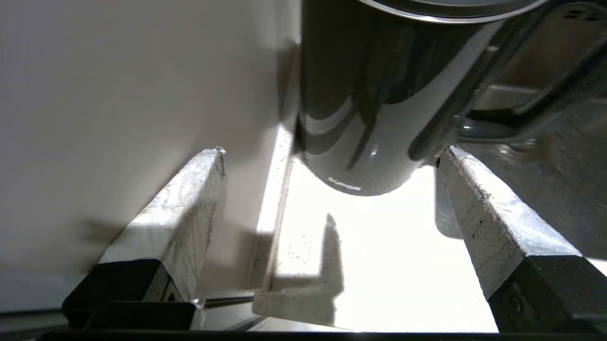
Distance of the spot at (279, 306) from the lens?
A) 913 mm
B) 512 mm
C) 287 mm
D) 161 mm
C
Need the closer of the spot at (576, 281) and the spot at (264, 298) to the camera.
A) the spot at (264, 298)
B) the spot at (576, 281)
B
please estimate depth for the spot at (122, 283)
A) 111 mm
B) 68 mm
B
